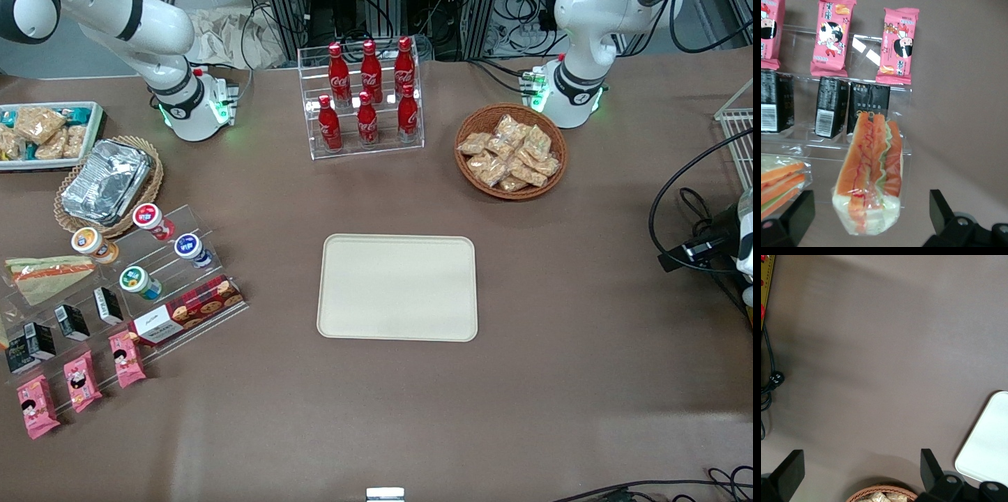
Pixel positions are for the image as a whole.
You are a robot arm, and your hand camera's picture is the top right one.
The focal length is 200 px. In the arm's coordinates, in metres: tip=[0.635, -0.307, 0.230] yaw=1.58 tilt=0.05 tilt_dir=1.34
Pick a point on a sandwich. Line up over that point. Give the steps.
Sandwich: pixel (871, 173)
Where the gripper would land: (873, 191)
Gap right in the image: about -0.001 m
Gap up in the image: about 0.015 m
Image right, in the arm's axes = (cos(yaw), sin(yaw)) = (cos(1.58), sin(1.58)) = (-0.009, 1.000)
Image up, in the arm's axes = (-sin(yaw), cos(yaw)) = (-1.000, -0.009)
Move = gap right * image right + gap up * image up = -0.001 * (-0.009, 1.000) + 0.015 * (-1.000, -0.009) = (-0.015, -0.001) m
Goal = tip + move = (0.635, -0.307) + (-0.015, -0.001) = (0.620, -0.308) m
Length of the move = sqrt((-0.015)^2 + (-0.001)^2) = 0.015 m
Lined up before moving (within 0.02 m)? 0.015 < 0.02, so yes
